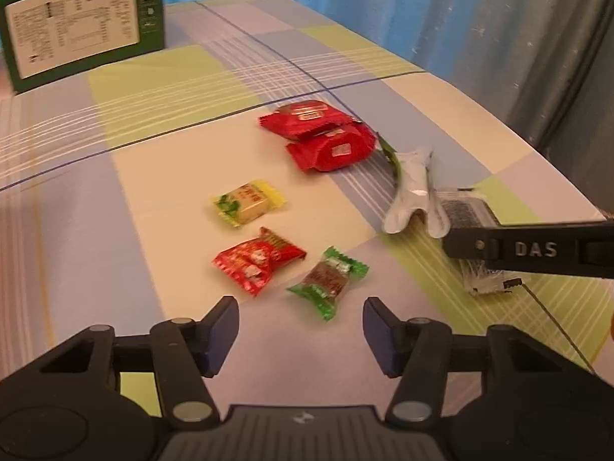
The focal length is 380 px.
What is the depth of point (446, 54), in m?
0.953
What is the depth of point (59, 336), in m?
0.172
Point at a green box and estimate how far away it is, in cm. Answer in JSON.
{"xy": [81, 23], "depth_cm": 33.0}
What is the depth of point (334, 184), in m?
0.281
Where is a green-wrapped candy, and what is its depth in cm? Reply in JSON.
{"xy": [328, 280], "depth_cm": 20.6}
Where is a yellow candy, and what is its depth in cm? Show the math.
Pixel: (248, 203)
Opposite edges: (241, 185), (257, 218)
Span in pixels = √((257 - 241)² + (218 - 185)²) = 37 px
Physical span ≈ 2.5 cm
Distance from the camera = focal length × physical span / span in pixels = 380 × 2.5 / 37 = 25.7 cm
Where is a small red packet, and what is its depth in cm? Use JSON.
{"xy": [258, 260], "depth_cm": 20.6}
